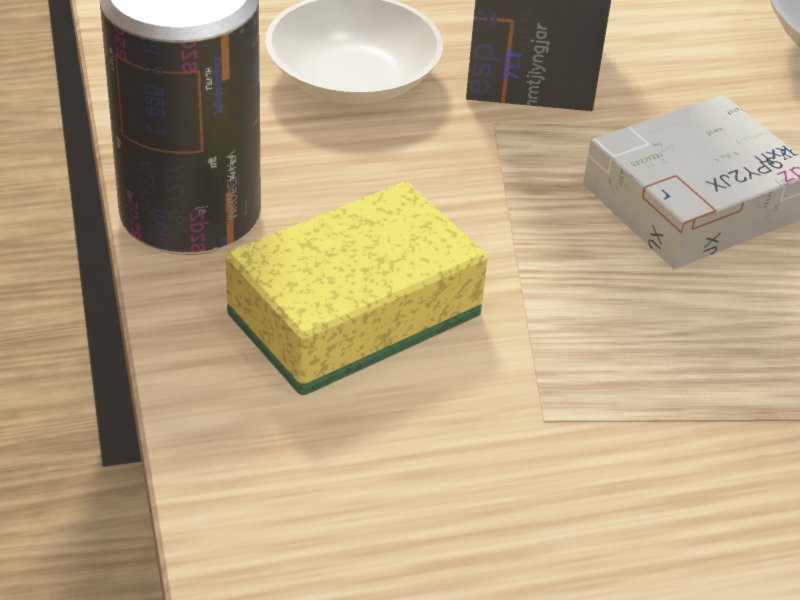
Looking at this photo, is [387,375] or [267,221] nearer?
[387,375]

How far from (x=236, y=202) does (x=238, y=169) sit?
0.059 feet

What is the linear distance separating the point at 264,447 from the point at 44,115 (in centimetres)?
140.8

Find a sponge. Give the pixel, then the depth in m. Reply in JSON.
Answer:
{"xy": [354, 286], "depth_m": 0.644}

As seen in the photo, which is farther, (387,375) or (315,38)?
(315,38)

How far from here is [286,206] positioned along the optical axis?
73.7 cm

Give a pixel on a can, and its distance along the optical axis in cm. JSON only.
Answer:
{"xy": [184, 120], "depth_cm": 65.2}

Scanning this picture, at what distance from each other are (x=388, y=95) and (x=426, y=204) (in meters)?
0.112

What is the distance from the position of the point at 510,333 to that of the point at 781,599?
168 millimetres

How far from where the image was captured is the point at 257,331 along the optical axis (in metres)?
0.657

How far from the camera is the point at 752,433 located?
0.644m

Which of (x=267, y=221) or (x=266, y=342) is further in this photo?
(x=267, y=221)

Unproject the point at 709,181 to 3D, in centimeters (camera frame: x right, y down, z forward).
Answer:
(14.4, -5.5, 72.0)

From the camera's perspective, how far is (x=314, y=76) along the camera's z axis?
2.660ft

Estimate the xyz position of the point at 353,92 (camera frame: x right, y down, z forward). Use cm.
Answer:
(-2.3, -10.3, 76.9)

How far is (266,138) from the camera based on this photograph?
0.776m

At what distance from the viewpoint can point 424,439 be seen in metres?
0.631

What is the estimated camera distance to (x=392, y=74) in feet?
2.677

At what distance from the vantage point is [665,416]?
2.122ft
